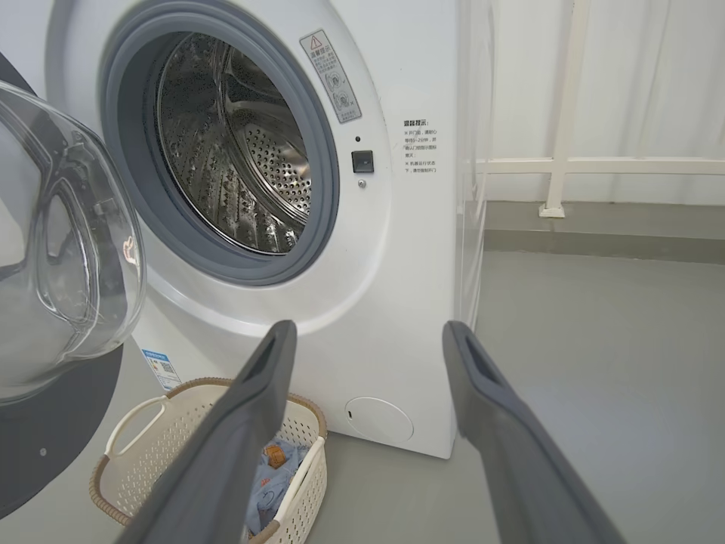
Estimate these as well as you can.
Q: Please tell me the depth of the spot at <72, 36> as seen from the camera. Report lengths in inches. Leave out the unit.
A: 15.5
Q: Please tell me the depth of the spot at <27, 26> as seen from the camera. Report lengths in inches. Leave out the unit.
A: 15.4
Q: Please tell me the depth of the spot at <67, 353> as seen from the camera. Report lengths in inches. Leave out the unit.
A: 11.4
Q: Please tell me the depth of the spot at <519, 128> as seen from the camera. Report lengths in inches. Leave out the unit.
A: 41.2
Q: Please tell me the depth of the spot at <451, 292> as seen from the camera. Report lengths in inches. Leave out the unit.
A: 15.2
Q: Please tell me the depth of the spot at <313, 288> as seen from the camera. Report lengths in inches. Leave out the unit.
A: 18.6
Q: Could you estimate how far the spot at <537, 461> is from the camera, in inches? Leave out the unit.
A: 2.5
